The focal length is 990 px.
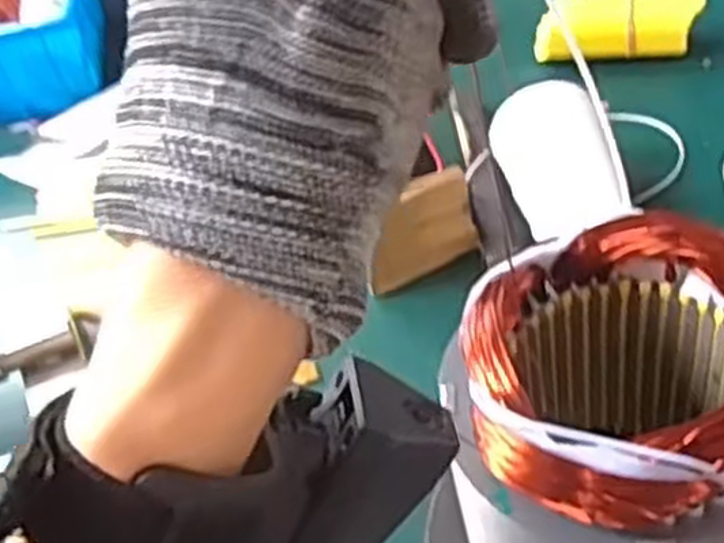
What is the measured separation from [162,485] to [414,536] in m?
0.342

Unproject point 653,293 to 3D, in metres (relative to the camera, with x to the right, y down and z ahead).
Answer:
(0.129, 0.009, 0.425)

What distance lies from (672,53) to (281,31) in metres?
0.650

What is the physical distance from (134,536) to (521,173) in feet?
1.617

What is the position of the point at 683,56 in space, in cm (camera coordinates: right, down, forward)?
(25.1, -16.9, 76.4)

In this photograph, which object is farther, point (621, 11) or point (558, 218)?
point (621, 11)

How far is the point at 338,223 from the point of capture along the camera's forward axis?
0.593 feet

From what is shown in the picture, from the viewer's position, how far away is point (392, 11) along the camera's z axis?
0.181m

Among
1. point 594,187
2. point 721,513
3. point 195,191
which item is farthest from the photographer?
point 594,187

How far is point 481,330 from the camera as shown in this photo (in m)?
0.381

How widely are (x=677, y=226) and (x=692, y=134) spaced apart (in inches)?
13.62

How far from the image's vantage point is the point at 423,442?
22.9 cm

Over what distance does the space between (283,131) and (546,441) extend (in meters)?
0.209

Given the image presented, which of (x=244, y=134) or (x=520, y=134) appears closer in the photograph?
(x=244, y=134)

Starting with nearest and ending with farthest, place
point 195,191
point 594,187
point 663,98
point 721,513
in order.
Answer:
point 195,191
point 721,513
point 594,187
point 663,98

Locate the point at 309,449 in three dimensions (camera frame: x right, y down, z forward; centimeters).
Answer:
(-1.2, 4.1, 22.7)

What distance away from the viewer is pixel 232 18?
179 millimetres

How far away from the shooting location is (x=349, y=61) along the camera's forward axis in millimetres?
179

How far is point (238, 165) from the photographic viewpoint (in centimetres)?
17.6

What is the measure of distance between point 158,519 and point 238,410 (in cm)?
2.5

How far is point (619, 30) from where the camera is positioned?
0.760 meters

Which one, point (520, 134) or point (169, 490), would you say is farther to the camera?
point (520, 134)

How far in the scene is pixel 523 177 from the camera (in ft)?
2.114
